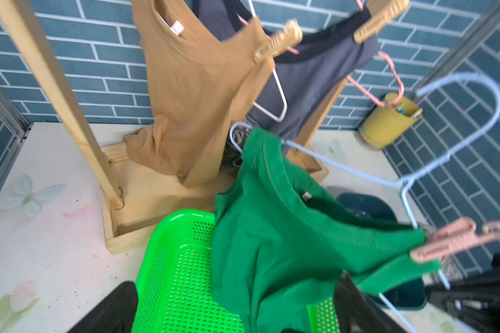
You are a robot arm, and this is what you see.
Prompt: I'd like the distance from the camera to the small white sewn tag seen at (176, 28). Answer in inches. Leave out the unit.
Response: 11.0

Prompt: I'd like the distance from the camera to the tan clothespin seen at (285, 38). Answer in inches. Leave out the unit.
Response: 8.9

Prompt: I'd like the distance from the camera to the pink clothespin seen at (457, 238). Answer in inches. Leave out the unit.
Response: 7.7

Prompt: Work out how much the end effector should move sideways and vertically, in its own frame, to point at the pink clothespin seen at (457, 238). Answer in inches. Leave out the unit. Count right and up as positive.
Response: [8.2, -2.3]

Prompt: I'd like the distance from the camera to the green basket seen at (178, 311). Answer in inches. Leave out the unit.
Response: 15.7

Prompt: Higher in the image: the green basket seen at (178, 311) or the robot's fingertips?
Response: the robot's fingertips

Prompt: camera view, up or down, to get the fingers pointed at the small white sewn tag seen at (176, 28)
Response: up

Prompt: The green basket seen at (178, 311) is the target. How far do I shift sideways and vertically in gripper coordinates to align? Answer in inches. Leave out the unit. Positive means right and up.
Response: [-4.1, -12.8]

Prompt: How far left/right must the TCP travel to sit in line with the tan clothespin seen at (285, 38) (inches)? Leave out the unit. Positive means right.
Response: 2.2

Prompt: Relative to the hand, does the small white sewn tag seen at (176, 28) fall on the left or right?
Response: left

